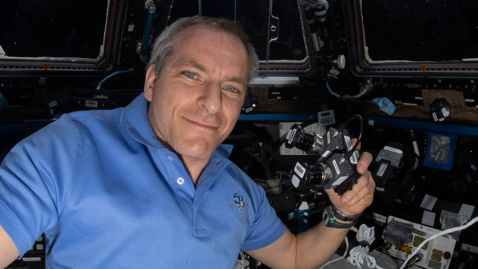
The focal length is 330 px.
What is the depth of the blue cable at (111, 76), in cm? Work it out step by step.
Edges: (96, 88), (134, 68)
Real span ≈ 17.5 cm
Span in the image = √((134 − 96)² + (88 − 68)²) = 43 px
Distance = focal length × real span / span in the image = 330 × 17.5 / 43 = 134.3 cm
